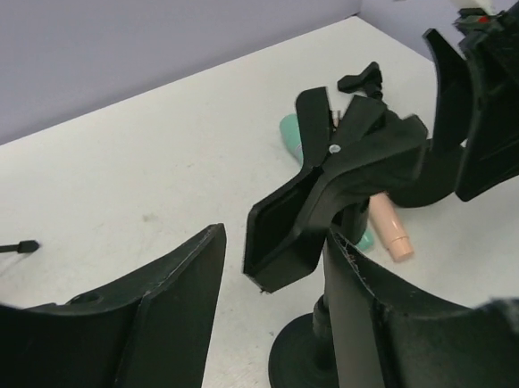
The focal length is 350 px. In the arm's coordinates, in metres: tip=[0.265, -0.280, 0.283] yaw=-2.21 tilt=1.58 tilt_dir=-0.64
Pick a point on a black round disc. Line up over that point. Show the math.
Black round disc: at (298, 382)
Where the gripper would land: (272, 234)
Error right in the picture ~ 0.028 m
Error up in the picture ~ -0.006 m
Picture right, in the arm's axes = (cos(yaw), sin(yaw)) = (cos(-2.21), sin(-2.21)) = (-0.597, -0.803)
Picture up, in the arm's axes = (-sin(yaw), cos(yaw)) = (0.803, -0.597)
Move = error right * picture right + error up * picture up = 0.028 * (-0.597, -0.803) + (-0.006) * (0.803, -0.597) = (-0.022, -0.019) m
Target = tip + move = (0.265, -0.280) + (-0.022, -0.019) = (0.243, -0.299) m
Distance to move = sqrt((-0.022)**2 + (-0.019)**2) = 0.029 m
Already lined up (within 0.02 m)? 0.029 >= 0.02, so no
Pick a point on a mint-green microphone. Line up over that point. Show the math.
Mint-green microphone: at (288, 125)
Where the gripper would land: (272, 234)
Error right in the picture ~ 0.014 m
Error up in the picture ~ 0.337 m
Picture right, in the arm's axes = (cos(yaw), sin(yaw)) = (cos(-2.21), sin(-2.21)) = (-0.597, -0.803)
Picture up, in the arm's axes = (-sin(yaw), cos(yaw)) = (0.803, -0.597)
Move = error right * picture right + error up * picture up = 0.014 * (-0.597, -0.803) + 0.337 * (0.803, -0.597) = (0.262, -0.212) m
Target = tip + move = (0.265, -0.280) + (0.262, -0.212) = (0.527, -0.492) m
Distance to move = sqrt(0.262**2 + (-0.212)**2) = 0.337 m
Already lined up (within 0.02 m)? 0.337 >= 0.02, so no
